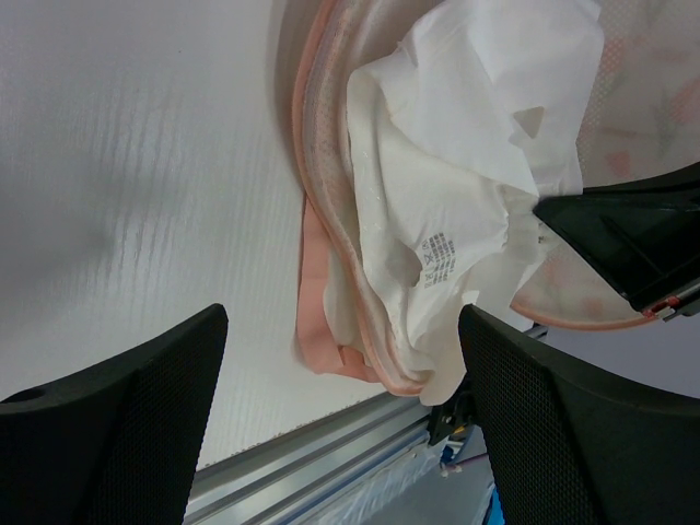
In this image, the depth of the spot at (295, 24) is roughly 18.9 centimeters.
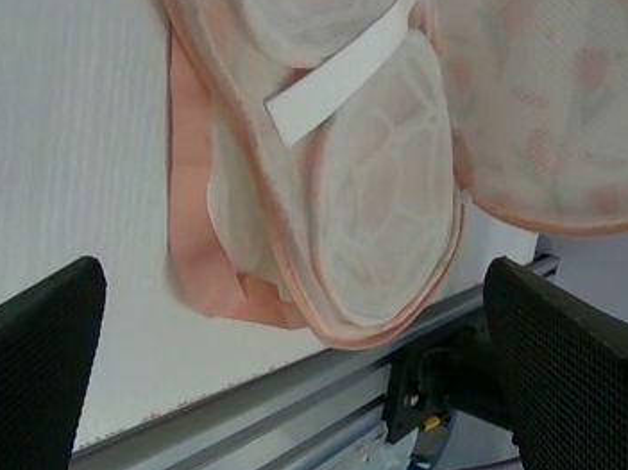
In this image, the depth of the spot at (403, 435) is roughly 51.4 centimeters.
